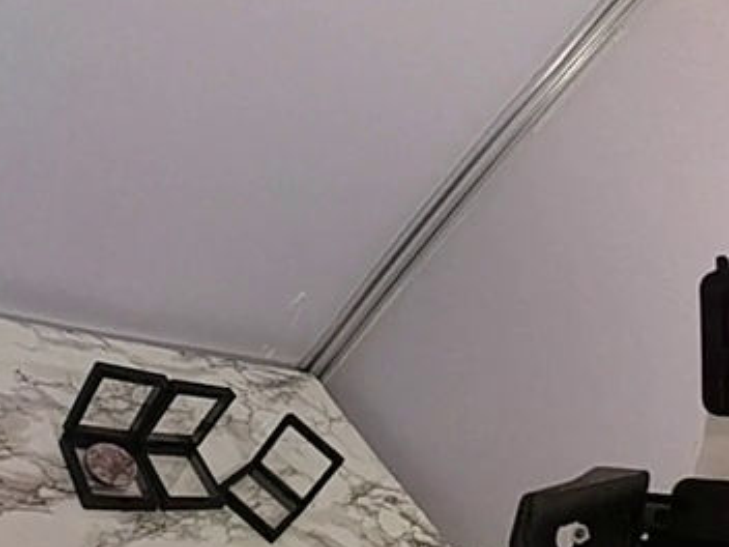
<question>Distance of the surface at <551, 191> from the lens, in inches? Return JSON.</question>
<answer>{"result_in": 34.0}</answer>
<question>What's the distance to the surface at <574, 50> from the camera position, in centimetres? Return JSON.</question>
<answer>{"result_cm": 87.5}</answer>
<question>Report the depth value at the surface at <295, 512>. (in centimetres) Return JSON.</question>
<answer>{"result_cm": 62.2}</answer>
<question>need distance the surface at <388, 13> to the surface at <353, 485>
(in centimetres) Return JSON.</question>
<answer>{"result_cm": 51.2}</answer>
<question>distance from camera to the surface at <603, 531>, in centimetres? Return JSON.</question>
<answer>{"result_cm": 18.8}</answer>
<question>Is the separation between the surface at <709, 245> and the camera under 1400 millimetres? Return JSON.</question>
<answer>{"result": true}</answer>
